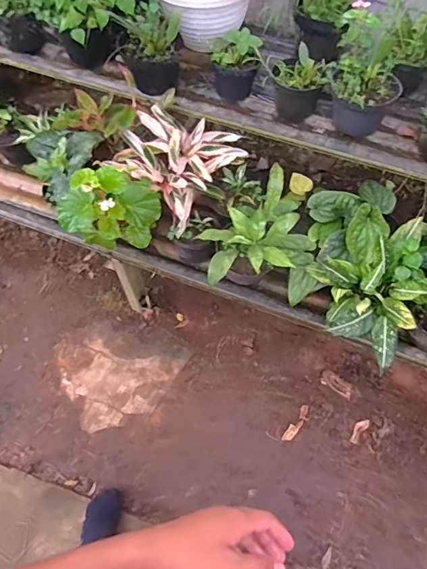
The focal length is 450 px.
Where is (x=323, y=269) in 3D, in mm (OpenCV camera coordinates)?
(277, -40, 1114)

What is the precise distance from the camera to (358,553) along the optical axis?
1341 mm

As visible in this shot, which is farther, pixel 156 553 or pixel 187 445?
pixel 187 445

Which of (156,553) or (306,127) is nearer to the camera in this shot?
(156,553)

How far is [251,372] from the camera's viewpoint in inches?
63.24

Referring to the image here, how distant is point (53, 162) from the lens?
4.076ft

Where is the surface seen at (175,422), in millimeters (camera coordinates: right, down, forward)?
(-120, 448, 1538)

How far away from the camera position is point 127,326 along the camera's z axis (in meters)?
1.723

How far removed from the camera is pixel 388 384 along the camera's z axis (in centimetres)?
164.6

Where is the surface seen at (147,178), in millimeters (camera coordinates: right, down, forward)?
(-185, -303, 1264)

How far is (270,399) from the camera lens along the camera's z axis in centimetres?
156.2

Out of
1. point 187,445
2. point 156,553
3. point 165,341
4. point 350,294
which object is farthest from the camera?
point 165,341

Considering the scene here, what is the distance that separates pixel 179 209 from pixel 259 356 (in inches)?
27.51

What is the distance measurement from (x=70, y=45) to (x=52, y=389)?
3.629 ft

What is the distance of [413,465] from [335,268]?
76.5 cm

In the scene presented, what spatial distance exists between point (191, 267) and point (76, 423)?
668 mm

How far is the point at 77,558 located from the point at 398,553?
4.024 feet

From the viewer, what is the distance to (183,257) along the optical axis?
4.277 feet

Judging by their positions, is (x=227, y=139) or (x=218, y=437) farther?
(x=218, y=437)

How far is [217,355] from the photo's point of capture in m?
1.662

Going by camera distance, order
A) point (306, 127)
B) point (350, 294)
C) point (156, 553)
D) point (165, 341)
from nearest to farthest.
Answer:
point (156, 553) < point (350, 294) < point (306, 127) < point (165, 341)

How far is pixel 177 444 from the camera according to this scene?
1.518m

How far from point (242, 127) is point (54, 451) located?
3.819ft
